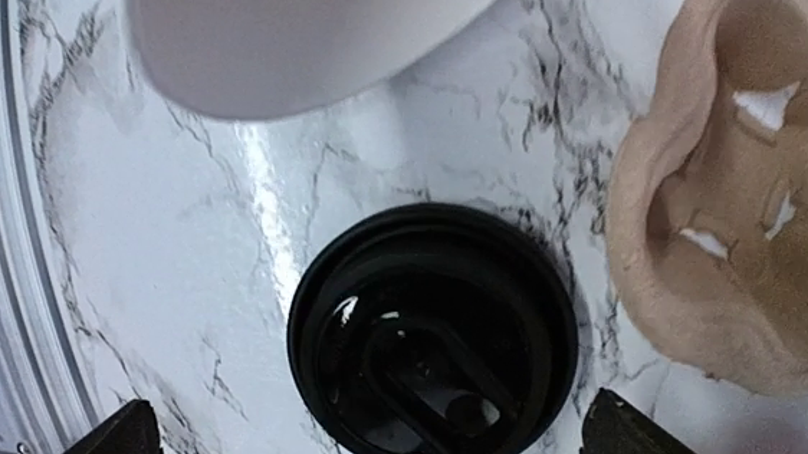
Input: In a 1x2 grid whose cells are indexed by decreasing x, which cell contains the brown cup carrier, column 1 or column 0?
Output: column 0
Input: To list the smooth black plastic lid ahead of the brown cup carrier when naming things across the image from one edge to the other, which edge, left or right, do you begin at?
Output: left
